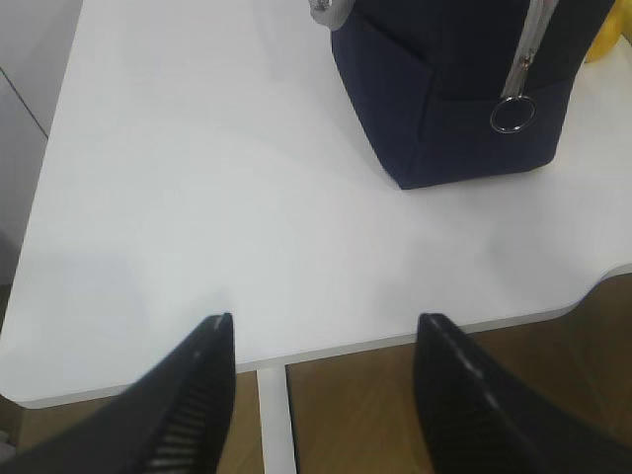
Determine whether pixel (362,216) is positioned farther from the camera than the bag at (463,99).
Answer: yes
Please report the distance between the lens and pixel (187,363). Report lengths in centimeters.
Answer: 9.1 cm
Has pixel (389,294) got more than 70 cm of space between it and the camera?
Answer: no
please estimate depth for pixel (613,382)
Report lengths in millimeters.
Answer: 1080 mm
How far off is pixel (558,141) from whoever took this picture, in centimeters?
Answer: 46.2 cm
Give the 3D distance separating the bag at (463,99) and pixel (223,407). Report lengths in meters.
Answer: 0.333 m
